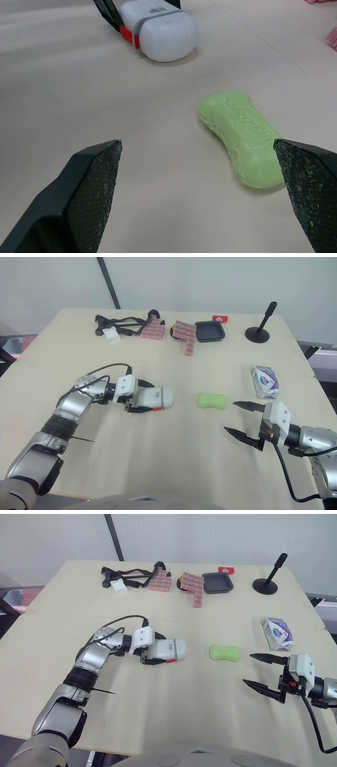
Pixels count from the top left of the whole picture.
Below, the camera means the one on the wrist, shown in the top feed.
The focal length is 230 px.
> Am I right that the spot at pixel x=70, y=180 is closer to the camera than the soap at x=241, y=137, or not?
Yes
> How much distance separates the camera from the spot at pixel x=258, y=137? [cm]
15.2 cm
> Is the spot at pixel x=303, y=70 nearer the camera than the spot at pixel x=218, y=164, or is it the reverse?
The spot at pixel x=218, y=164
> Between the spot at pixel x=256, y=131 and the spot at pixel x=123, y=5, which is further from where the shot was taken?
The spot at pixel x=123, y=5
